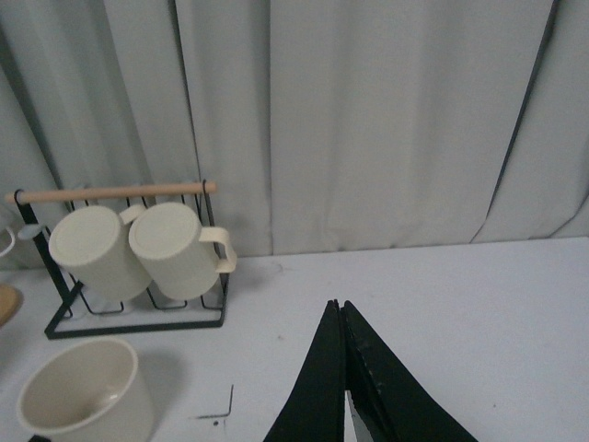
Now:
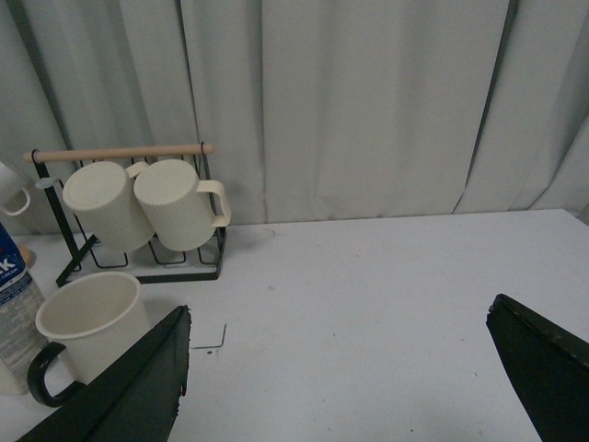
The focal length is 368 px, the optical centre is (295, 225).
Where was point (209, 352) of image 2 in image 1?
[215, 422]
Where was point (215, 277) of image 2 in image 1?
[220, 325]
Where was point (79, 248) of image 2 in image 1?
[69, 289]
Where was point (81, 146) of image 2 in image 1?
[70, 179]
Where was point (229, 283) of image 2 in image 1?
[235, 331]
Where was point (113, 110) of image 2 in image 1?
[105, 142]
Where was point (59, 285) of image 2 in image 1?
[48, 338]
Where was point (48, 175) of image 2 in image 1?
[34, 217]
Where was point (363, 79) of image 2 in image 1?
[382, 108]
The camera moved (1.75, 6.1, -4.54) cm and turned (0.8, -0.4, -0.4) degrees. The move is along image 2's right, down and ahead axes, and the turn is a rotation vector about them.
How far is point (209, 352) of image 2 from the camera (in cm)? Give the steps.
In image 1: (215, 422)
Lens distortion: small
Corrected for the turn = (215, 422) rotated by (-0.8, 0.4, 0.4) degrees = (216, 428)
Disparity in y = 428 - 352 = 76 px
Pixels from centre = 428 - 225 = 203 px
Depth = (focal length * move down - pixels from centre * move ahead) / disparity = (368 * 6.1 - 203 * (-4.54)) / 76 = (2244.8 - (-921.62)) / 76 = 3166.42 / 76 = 41.7 cm
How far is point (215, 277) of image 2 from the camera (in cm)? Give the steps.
In image 1: (220, 325)
Lens distortion: small
Corrected for the turn = (220, 325) rotated by (-0.8, 0.4, 0.4) degrees = (222, 330)
Disparity in y = 330 - 277 = 53 px
Pixels from centre = 330 - 225 = 105 px
Depth = (focal length * move down - pixels from centre * move ahead) / disparity = (368 * 6.1 - 105 * (-4.54)) / 53 = (2244.8 - (-476.7)) / 53 = 2721.5 / 53 = 51.3 cm
